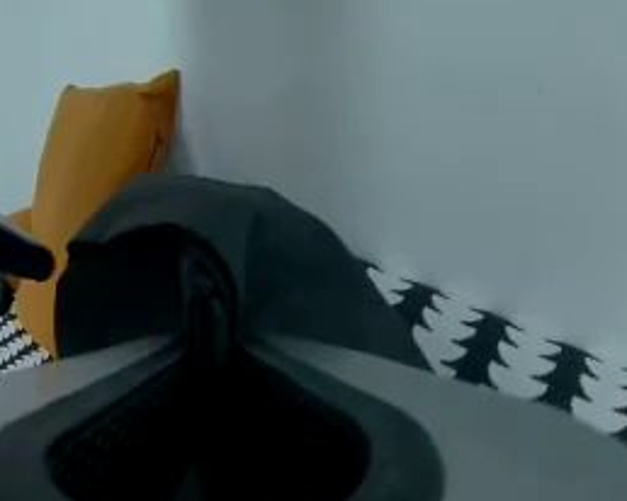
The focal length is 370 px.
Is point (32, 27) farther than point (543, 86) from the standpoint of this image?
Yes

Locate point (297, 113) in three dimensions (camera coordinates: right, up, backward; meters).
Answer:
(-0.012, 0.132, -0.344)

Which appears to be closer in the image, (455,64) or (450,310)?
(455,64)

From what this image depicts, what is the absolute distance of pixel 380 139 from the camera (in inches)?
12.01

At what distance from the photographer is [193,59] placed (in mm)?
387

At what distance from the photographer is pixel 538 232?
0.865 ft

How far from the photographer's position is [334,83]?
0.991ft

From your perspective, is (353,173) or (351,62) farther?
(353,173)

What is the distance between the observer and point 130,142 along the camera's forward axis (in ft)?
1.439

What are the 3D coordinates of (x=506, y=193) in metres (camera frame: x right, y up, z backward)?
(0.141, 0.035, -0.263)

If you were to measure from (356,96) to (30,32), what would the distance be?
0.924 metres

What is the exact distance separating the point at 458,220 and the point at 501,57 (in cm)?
12.9

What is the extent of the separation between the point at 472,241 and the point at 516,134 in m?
0.094

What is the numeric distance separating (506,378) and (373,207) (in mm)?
179

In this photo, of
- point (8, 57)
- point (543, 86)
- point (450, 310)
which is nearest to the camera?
point (543, 86)

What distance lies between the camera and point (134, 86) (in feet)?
1.417

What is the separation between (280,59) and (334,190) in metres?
0.140

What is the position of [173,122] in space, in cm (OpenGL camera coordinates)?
(-19.3, 17.3, -46.5)

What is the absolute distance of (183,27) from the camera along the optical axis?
36.8 centimetres

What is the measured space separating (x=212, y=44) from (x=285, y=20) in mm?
113

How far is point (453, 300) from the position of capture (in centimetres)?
33.5

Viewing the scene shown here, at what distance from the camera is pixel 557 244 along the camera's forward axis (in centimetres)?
25.9

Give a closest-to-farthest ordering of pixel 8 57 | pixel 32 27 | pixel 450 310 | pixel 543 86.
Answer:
1. pixel 543 86
2. pixel 450 310
3. pixel 32 27
4. pixel 8 57
